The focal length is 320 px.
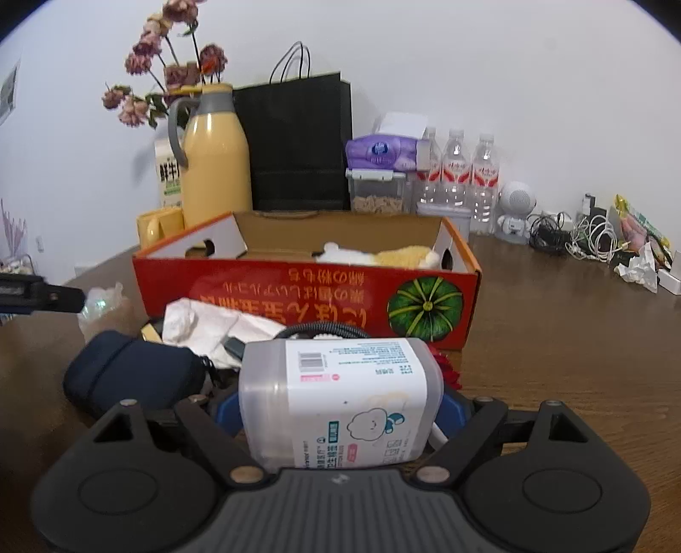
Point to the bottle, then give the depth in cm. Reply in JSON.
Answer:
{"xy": [341, 396], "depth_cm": 9.5}

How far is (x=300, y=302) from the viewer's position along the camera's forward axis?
25.8 cm

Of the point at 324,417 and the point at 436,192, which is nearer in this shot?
the point at 324,417

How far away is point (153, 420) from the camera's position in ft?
0.261

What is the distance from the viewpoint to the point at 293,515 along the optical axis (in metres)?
0.045

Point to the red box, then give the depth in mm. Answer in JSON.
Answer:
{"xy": [307, 298], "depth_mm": 255}

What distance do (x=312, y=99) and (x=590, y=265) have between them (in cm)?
64.6

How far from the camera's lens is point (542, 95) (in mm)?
485

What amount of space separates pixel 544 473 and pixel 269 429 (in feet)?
0.259

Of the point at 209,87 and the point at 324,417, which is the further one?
the point at 209,87

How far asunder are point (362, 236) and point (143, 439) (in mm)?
421

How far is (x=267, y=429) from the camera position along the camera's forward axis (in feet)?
0.307

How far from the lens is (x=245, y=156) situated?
1.719 ft

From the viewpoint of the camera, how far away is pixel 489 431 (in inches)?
2.87

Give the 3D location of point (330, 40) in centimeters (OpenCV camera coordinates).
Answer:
(-2.5, -61.4, 53.4)

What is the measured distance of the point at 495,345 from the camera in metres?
0.263

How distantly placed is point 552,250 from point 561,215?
0.091m

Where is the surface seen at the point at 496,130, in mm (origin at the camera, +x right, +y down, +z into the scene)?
(341, -392, 558)
